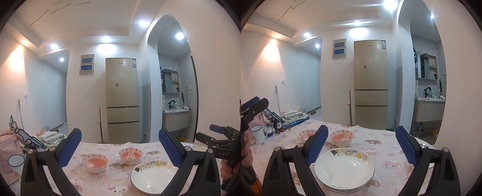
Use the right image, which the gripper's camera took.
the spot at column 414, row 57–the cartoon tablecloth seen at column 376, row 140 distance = 1.56 metres.
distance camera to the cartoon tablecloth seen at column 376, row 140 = 0.49 metres.
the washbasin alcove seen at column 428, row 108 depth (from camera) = 1.35 metres.
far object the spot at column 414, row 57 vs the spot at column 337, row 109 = The spot at column 337, row 109.
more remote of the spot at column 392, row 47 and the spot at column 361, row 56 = The spot at column 392, row 47.
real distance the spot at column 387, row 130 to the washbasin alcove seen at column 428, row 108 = 1.28 metres.
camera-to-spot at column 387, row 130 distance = 0.60 metres.
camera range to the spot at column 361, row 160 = 0.30 metres.
